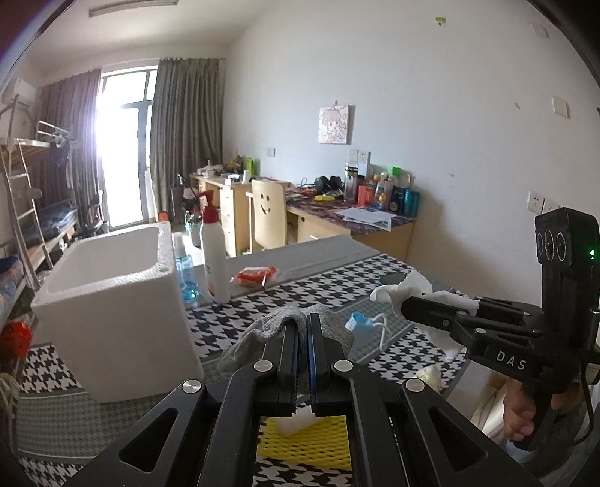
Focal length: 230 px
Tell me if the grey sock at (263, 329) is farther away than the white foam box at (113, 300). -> Nope
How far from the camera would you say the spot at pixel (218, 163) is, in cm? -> Around 332.4cm
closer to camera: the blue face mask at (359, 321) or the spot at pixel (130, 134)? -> The blue face mask at (359, 321)
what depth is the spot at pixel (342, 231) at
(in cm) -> Around 87.7cm
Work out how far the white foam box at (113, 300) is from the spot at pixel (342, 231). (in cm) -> Around 80.9cm
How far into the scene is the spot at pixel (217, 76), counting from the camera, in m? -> Around 2.658m
